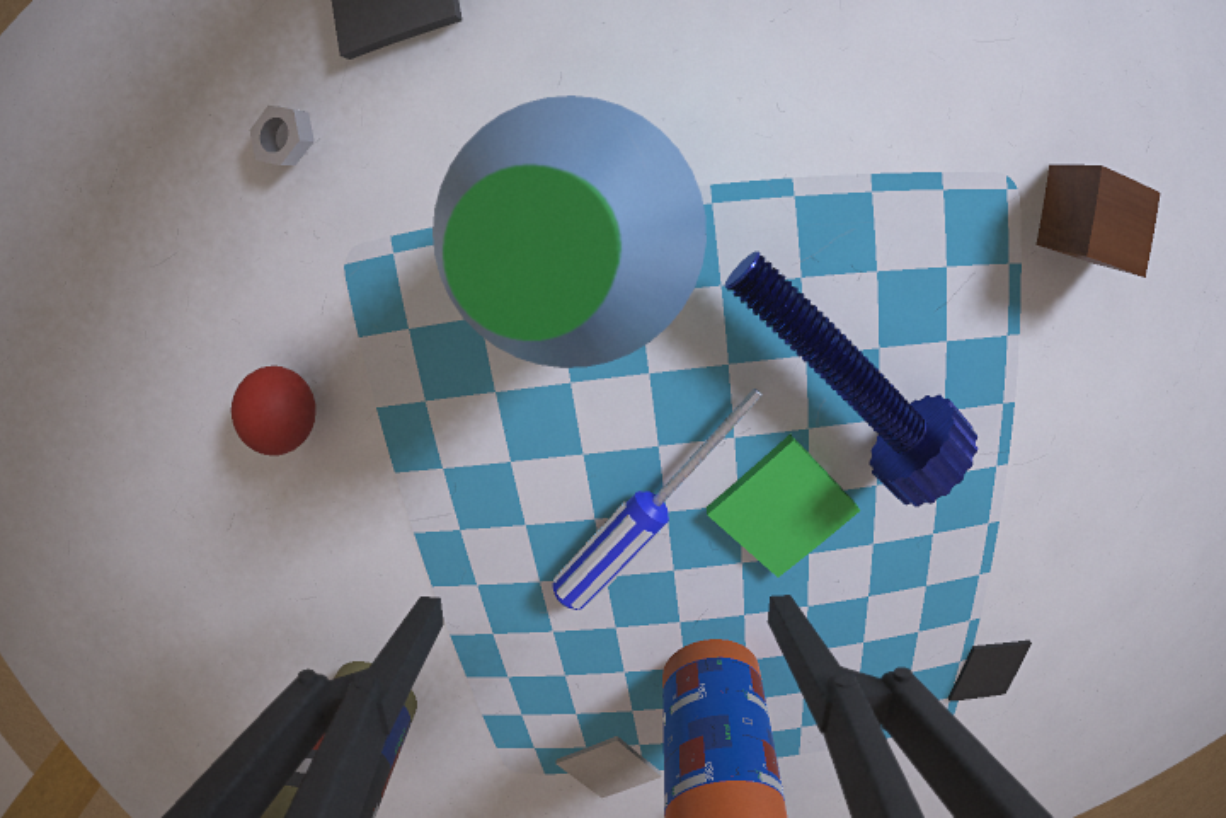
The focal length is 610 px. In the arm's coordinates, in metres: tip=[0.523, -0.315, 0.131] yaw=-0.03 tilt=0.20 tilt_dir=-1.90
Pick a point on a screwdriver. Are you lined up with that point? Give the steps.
Screwdriver: at (630, 527)
Where the gripper would land: (621, 453)
Gap right in the image ≈ 0.005 m
Gap up in the image ≈ -0.028 m
Image right, in the arm's axes = (cos(yaw), sin(yaw)) = (cos(-0.03), sin(-0.03)) = (1.000, -0.030)
Image up, in the arm's axes = (-sin(yaw), cos(yaw)) = (0.030, 1.000)
Move = gap right × image right + gap up × image up = 0.005 × (1.000, -0.030) + (-0.028) × (0.030, 1.000) = (0.004, -0.028) m
New position = tip + move = (0.523, -0.315) + (0.004, -0.028) = (0.527, -0.343) m
Length of the move = √(0.004² + (-0.028)²) = 0.028 m
Lined up (within 0.02 m)? 0.028 ≥ 0.02, so no
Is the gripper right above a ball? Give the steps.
Ball: at (273, 411)
Where the gripper would land: (621, 453)
Gap right in the image ≈ -0.153 m
Gap up in the image ≈ 0.032 m
Image right, in the arm's axes = (cos(yaw), sin(yaw)) = (cos(-0.03), sin(-0.03)) = (1.000, -0.030)
Image up, in the arm's axes = (-sin(yaw), cos(yaw)) = (0.030, 1.000)
Move = gap right × image right + gap up × image up = -0.153 × (1.000, -0.030) + 0.032 × (0.030, 1.000) = (-0.152, 0.037) m
New position = tip + move = (0.523, -0.315) + (-0.152, 0.037) = (0.371, -0.278) m
Length of the move = √((-0.152)² + 0.037²) = 0.156 m
Lined up (within 0.02 m)? 0.156 ≥ 0.02, so no
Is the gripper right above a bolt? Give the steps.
Bolt: at (913, 438)
Where the gripper would land: (621, 453)
Gap right in the image ≈ 0.125 m
Gap up in the image ≈ 0.022 m
Image right, in the arm's axes = (cos(yaw), sin(yaw)) = (cos(-0.03), sin(-0.03)) = (1.000, -0.030)
Image up, in the arm's axes = (-sin(yaw), cos(yaw)) = (0.030, 1.000)
Move = gap right × image right + gap up × image up = 0.125 × (1.000, -0.030) + 0.022 × (0.030, 1.000) = (0.126, 0.018) m
New position = tip + move = (0.523, -0.315) + (0.126, 0.018) = (0.649, -0.297) m
Length of the move = √(0.126² + 0.018²) = 0.127 m
Lined up (within 0.02 m)? 0.127 ≥ 0.02, so no
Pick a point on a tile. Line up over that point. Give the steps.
Tile: at (782, 506)
Where the gripper would land: (621, 453)
Gap right in the image ≈ 0.077 m
Gap up in the image ≈ -0.024 m
Image right, in the arm's axes = (cos(yaw), sin(yaw)) = (cos(-0.03), sin(-0.03)) = (1.000, -0.030)
Image up, in the arm's axes = (-sin(yaw), cos(yaw)) = (0.030, 1.000)
Move = gap right × image right + gap up × image up = 0.077 × (1.000, -0.030) + (-0.024) × (0.030, 1.000) = (0.076, -0.026) m
New position = tip + move = (0.523, -0.315) + (0.076, -0.026) = (0.599, -0.341) m
Length of the move = √(0.076² + (-0.026)²) = 0.080 m
Already lined up (within 0.02 m)? 0.080 ≥ 0.02, so no
